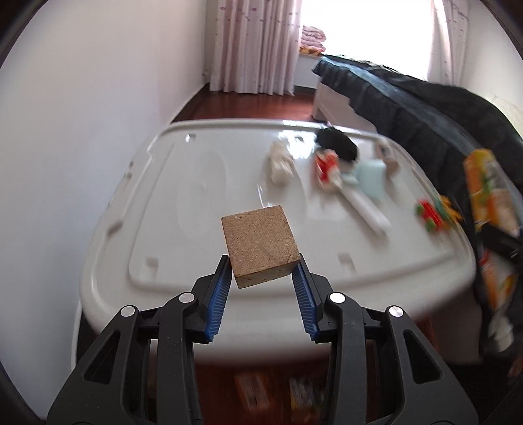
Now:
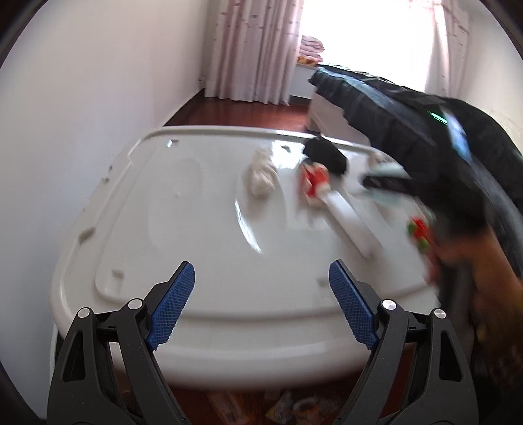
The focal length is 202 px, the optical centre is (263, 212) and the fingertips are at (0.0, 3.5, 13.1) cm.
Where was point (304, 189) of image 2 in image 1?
[318, 175]
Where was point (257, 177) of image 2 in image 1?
[277, 166]
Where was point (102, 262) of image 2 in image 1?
[134, 253]
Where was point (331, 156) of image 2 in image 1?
[342, 144]
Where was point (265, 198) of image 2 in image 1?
[284, 186]
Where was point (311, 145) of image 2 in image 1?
[323, 135]
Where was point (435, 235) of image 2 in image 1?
[441, 216]
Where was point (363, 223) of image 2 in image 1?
[375, 205]
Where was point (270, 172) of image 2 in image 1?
[288, 161]
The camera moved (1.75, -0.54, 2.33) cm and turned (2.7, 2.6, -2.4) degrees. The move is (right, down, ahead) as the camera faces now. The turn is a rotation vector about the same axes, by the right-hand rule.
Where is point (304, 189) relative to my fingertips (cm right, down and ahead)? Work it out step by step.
In image 1: (318, 175)
Lens distortion: small
With the camera's turn undone = (318, 175) rotated by (-2.7, -2.6, 2.4) degrees = (309, 187)
Disparity in x = 309 − 304 = 5 px, too small to triangulate
Estimated depth ≈ 29.1 cm
Right of the camera ≈ 6.1 cm
Down from the camera ≈ -3.4 cm
From the fingertips = (right, down, depth) − fingertips = (6.1, -3.4, 29.1) − (0.0, 3.5, 13.1) = (6.1, -6.9, 16.0) cm
Between the fingers? no
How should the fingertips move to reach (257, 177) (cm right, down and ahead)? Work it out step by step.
In image 1: (277, 166)
Lens distortion: small
With the camera's turn undone = (277, 166) rotated by (-2.7, -2.6, 2.4) degrees = (269, 176)
Disparity in x = 269 − 257 = 12 px
Pixels from centre = 269 − 263 = 6 px
Depth = (focal length × move right − pixels from centre × move ahead) ÷ disparity = (202 × 1.75 − 6 × 2.33) ÷ 12 = (353.5 − 13.98) ÷ 12 = 339.52 ÷ 12 = 28.3 cm
Right of the camera = (x − centre x) × depth ÷ focal length = (257 − 263) × 28.3 ÷ 202 = -0.8 cm
Down from the camera = (y − centre y) × depth ÷ focal length = (177 − 212) × 28.3 ÷ 202 = -4.9 cm
From the fingertips = (right, down, depth) − fingertips = (-0.8, -4.9, 28.3) − (0.0, 3.5, 13.1) = (-0.8, -8.4, 15.2) cm
Between the fingers? no
